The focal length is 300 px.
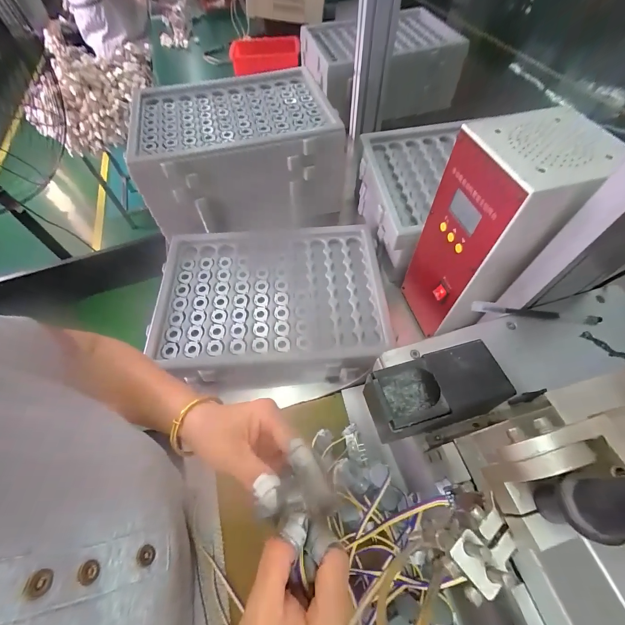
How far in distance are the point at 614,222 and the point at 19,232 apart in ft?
4.887

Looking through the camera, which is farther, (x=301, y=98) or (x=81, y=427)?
(x=301, y=98)

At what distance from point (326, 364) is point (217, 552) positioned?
0.844 ft

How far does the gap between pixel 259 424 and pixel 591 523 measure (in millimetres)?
191

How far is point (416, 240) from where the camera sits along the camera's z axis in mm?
476

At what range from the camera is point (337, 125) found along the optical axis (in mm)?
544

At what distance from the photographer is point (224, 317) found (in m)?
0.506

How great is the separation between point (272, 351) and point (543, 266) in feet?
1.190

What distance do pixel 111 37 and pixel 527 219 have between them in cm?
212.7

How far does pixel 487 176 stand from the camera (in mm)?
299

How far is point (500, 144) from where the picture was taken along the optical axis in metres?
0.299

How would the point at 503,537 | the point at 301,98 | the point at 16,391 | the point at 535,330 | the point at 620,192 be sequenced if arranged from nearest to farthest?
the point at 503,537 → the point at 16,391 → the point at 620,192 → the point at 535,330 → the point at 301,98

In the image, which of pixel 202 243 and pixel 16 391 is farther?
pixel 202 243

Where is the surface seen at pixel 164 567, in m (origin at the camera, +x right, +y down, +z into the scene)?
(-0.102, 0.175, 0.203)

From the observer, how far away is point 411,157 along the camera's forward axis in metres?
0.619

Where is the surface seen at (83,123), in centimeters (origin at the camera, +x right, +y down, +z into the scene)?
(-98.5, -80.8, 126.9)

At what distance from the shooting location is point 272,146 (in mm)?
542

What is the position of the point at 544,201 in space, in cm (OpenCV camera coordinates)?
(21.3, -10.2, 27.6)

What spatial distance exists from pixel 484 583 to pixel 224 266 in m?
0.537

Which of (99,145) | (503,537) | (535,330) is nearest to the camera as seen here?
(503,537)

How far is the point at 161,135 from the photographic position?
57.5cm

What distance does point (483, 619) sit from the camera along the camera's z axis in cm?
20.6

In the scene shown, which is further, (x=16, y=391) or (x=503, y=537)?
(x=16, y=391)
